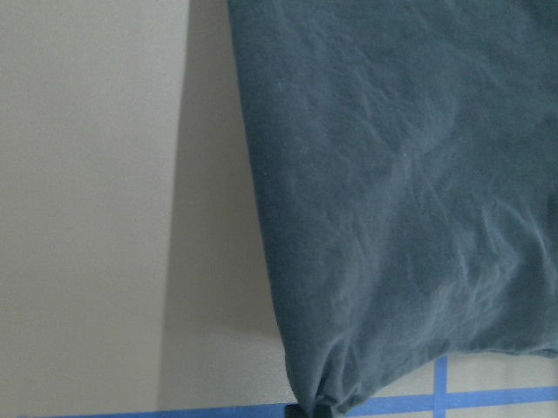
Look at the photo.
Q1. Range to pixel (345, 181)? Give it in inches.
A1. around 7.6 inches

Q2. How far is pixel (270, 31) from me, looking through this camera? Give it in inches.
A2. around 7.9 inches

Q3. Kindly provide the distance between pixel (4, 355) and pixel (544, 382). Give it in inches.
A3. around 13.2 inches

